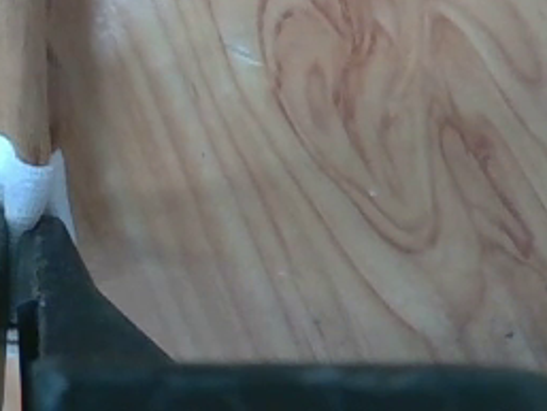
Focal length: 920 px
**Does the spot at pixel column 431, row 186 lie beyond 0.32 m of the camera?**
no

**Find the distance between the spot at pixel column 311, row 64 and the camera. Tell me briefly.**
The distance from the camera to the spot at pixel column 311, row 64 is 0.131 m.

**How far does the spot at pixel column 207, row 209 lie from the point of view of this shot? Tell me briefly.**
The spot at pixel column 207, row 209 is at a depth of 0.144 m.

